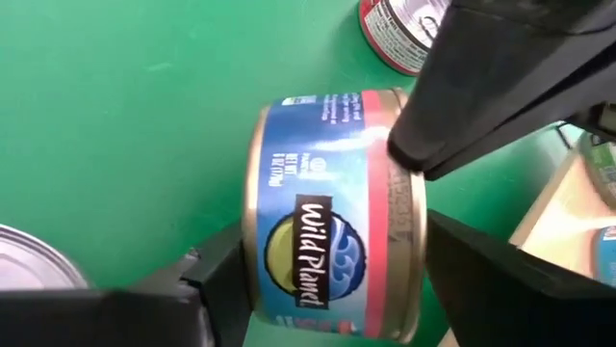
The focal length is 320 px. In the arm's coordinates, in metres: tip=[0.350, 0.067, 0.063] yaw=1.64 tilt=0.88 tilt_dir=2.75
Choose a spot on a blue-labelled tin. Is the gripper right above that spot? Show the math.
Blue-labelled tin: at (331, 217)
Where the gripper would land: (336, 226)
Error right in the image ≈ -0.018 m
Error up in the image ≈ -0.006 m, ignoring height (the point only appears above the landing spot because of the viewpoint)
Image right, in the arm's axes = (cos(yaw), sin(yaw)) = (cos(1.64), sin(1.64)) = (-0.069, 0.998)
Image up, in the arm's axes = (-sin(yaw), cos(yaw)) = (-0.998, -0.069)
Move = error right × image right + error up × image up = -0.018 × (-0.069, 0.998) + (-0.006) × (-0.998, -0.069) = (0.007, -0.018) m
Target = tip + move = (0.350, 0.067) + (0.007, -0.018) = (0.357, 0.049) m
Length of the move = √(0.007² + (-0.018)²) = 0.019 m
Lined up (within 0.02 m)? 0.019 < 0.02, so yes
